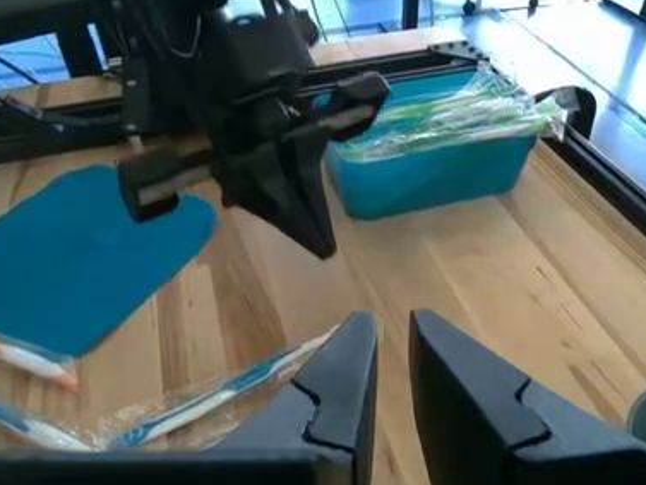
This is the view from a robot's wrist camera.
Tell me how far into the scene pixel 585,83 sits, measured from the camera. 240.9 cm.
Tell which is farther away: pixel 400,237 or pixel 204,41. Pixel 400,237.
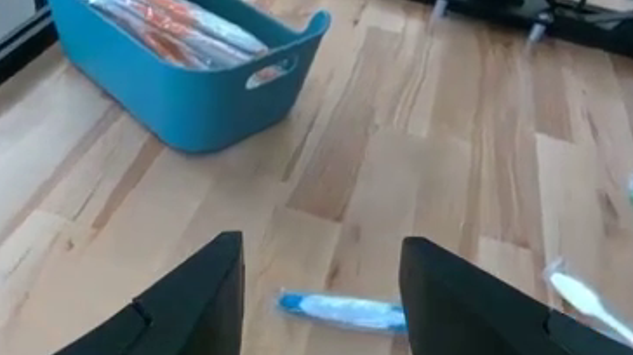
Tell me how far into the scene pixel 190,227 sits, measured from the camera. 34.1 cm.
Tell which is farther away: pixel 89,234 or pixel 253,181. Pixel 253,181.
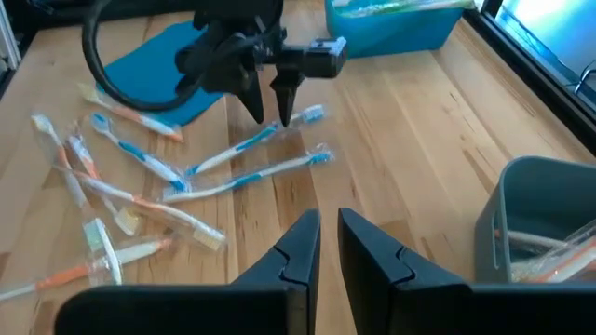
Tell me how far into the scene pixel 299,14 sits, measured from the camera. 52.5 cm.
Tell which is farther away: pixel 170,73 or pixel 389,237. Pixel 170,73.
